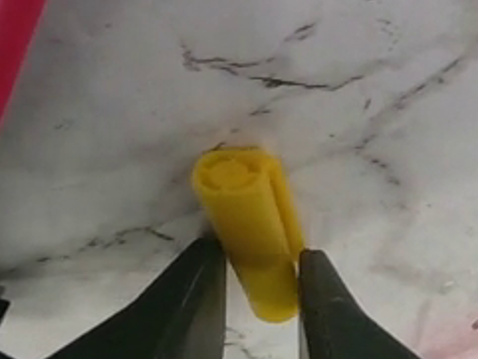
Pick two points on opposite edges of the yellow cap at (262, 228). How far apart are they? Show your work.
Real span ≈ 1.5 cm
Edge pixels: (222, 248), (297, 212)
Span in the image = √((297 - 222)² + (248 - 212)²) = 83 px
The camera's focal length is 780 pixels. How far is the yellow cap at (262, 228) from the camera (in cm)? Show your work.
Depth = focal length × real span / span in the image = 780 × 1.5 / 83 = 14.1 cm
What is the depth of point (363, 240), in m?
0.16
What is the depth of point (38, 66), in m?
0.11
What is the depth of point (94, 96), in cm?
11.9
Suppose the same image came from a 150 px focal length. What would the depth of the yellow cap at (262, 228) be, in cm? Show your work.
Depth = focal length × real span / span in the image = 150 × 1.5 / 83 = 2.7 cm
